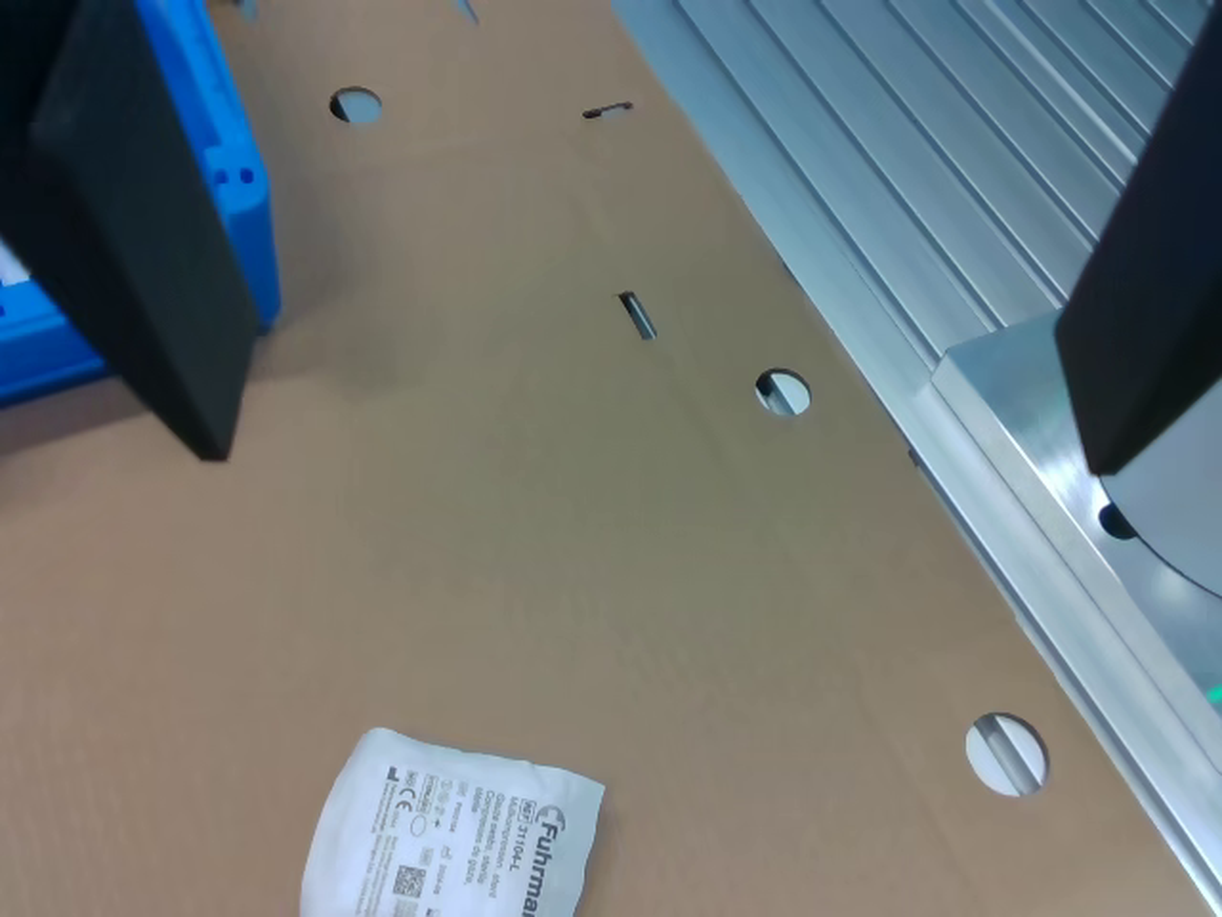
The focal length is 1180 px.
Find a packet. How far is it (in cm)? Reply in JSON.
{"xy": [455, 830], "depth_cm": 36.9}
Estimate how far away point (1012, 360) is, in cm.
51.2
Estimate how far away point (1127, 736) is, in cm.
45.0
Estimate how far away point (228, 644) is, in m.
0.421
